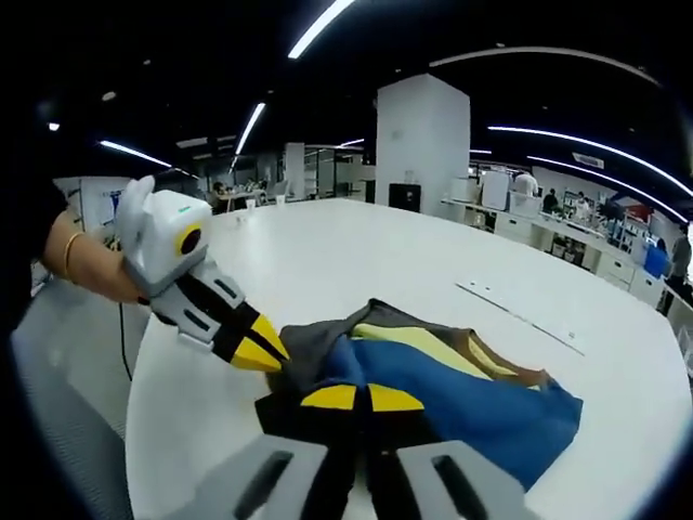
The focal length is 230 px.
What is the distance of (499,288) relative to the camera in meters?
0.41

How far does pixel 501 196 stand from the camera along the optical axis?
1859mm

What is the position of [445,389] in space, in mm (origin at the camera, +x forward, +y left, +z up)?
(149, -67, -85)

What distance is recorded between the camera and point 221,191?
451.2cm

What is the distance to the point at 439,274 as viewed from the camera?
0.47 m

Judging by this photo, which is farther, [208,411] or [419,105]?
[419,105]

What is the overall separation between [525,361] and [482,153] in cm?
652.8

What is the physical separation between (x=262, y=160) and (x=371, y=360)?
6.71m

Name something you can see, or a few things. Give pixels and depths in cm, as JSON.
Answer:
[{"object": "garment", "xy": [466, 395], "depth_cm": 14.3}, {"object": "white pillar", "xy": [422, 141], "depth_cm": 240.2}]

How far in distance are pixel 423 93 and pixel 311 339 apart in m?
3.21

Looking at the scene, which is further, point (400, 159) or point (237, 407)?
point (400, 159)

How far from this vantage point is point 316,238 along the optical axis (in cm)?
71.3

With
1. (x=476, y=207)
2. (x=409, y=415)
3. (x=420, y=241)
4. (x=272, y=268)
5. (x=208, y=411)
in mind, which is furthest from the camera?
(x=476, y=207)

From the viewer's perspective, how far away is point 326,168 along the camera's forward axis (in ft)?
19.61

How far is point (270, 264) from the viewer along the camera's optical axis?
50.9 cm

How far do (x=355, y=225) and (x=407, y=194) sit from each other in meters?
1.98

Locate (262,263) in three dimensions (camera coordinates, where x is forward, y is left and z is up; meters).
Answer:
(0.513, 0.227, 0.032)

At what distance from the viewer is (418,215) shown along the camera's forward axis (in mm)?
1194
